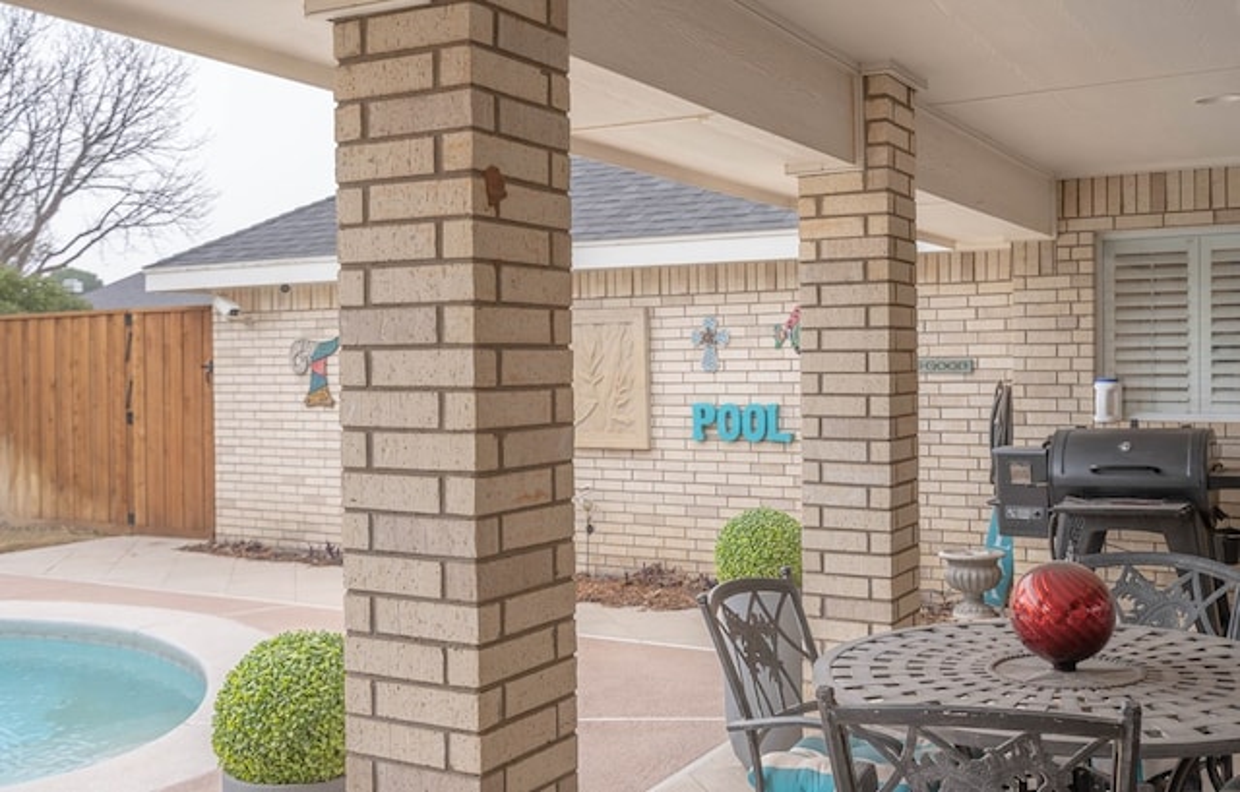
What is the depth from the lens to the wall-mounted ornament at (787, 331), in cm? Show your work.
Edges: (796, 304), (795, 353)
Actual size across the view ≈ 33.1 cm
Apparent size = √((796 − 795)² + (353 − 304)²) = 49 px
Focal length ≈ 1290 px
Distance = focal length × actual size / apparent size = 1290 × 33.1 / 49 = 871.4 cm
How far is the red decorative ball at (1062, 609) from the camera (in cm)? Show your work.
Edges: (1063, 561), (1063, 671)
Actual size across the view ≈ 24.7 cm
Apparent size = 671 − 561 = 110 px
Distance = focal length × actual size / apparent size = 1290 × 24.7 / 110 = 289.7 cm
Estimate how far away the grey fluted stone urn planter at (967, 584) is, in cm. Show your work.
Edges: (970, 548), (970, 621)
Actual size across the view ≈ 31.6 cm
Apparent size = 621 − 548 = 73 px
Distance = focal length × actual size / apparent size = 1290 × 31.6 / 73 = 558.4 cm
